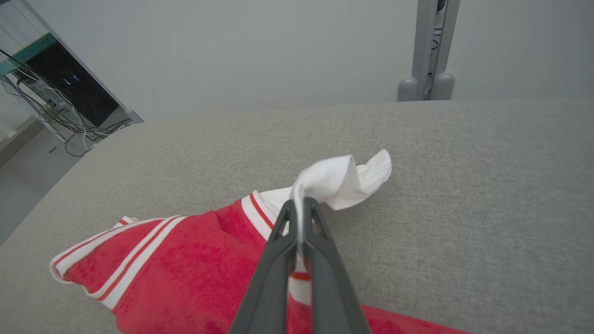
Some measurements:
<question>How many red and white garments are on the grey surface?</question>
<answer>There is one red and white garment.</answer>
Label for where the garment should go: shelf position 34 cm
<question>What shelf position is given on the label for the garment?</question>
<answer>The label gives a shelf position of 34 cm.</answer>
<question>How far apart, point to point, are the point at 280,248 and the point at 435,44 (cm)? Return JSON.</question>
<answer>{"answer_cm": 54.2}</answer>
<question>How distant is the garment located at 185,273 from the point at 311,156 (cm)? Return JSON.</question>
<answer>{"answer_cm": 15.4}</answer>
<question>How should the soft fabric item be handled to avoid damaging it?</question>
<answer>Grip it gently and lift it slowly so that it doesn't stretch or snag.</answer>
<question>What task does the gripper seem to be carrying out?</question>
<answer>Handling or folding a garment</answer>
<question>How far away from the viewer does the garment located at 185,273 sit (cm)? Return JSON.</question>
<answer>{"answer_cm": 14.1}</answer>
